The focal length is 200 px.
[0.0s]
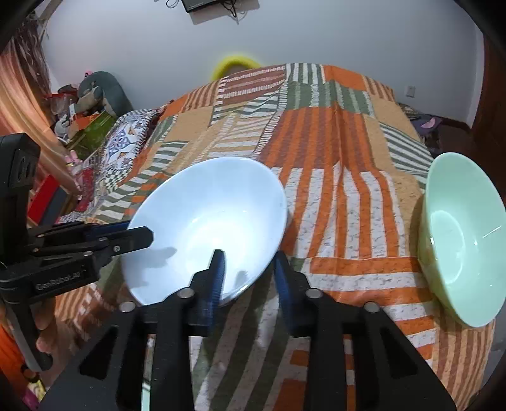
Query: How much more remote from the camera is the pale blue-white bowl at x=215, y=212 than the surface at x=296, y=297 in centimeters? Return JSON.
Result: {"value_cm": 11.8}
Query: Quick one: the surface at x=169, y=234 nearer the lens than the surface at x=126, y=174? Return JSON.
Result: {"value": true}
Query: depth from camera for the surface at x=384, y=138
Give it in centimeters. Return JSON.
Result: {"value_cm": 24.8}
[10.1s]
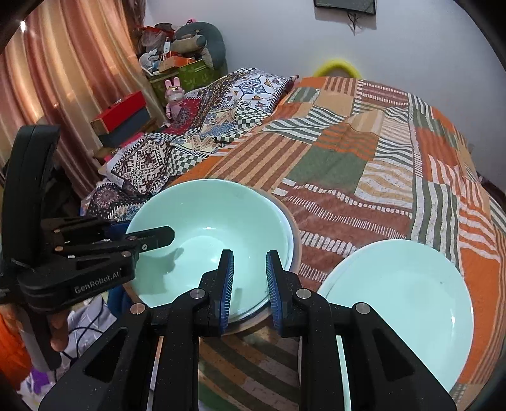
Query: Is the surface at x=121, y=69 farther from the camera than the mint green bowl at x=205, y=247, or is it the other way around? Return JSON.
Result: {"value": "surface at x=121, y=69"}
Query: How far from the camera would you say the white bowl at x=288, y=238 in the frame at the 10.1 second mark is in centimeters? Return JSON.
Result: {"value_cm": 15.7}
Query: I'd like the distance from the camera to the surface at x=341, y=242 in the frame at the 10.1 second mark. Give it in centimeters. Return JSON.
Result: {"value_cm": 18.9}
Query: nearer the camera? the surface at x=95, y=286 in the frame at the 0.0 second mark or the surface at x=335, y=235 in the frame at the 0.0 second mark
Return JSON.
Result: {"value": "surface at x=335, y=235 in the frame at the 0.0 second mark"}
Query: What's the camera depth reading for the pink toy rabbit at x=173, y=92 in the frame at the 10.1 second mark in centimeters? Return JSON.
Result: {"value_cm": 75.8}
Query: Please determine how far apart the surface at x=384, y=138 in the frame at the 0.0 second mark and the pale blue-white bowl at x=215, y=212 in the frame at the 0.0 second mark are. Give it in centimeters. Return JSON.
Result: {"value_cm": 28.7}
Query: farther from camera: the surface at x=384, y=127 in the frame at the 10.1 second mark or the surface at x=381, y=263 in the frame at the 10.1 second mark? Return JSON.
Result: {"value": "surface at x=384, y=127 in the frame at the 10.1 second mark"}
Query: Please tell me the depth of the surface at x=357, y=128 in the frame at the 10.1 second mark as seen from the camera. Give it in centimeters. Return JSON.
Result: {"value_cm": 35.1}
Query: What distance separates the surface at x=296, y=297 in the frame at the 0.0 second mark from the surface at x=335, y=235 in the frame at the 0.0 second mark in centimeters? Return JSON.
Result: {"value_cm": 8.5}
